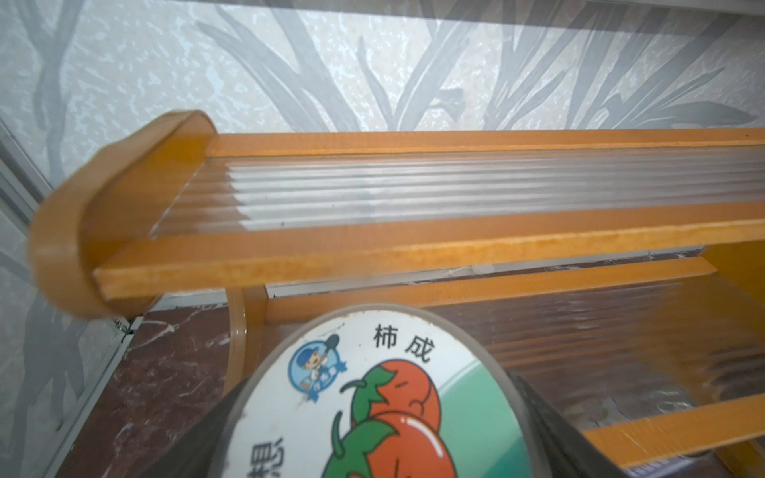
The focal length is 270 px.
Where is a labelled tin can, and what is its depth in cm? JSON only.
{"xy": [378, 395], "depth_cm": 7.5}
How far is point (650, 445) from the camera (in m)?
0.167
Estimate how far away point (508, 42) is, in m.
0.321
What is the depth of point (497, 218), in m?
0.102
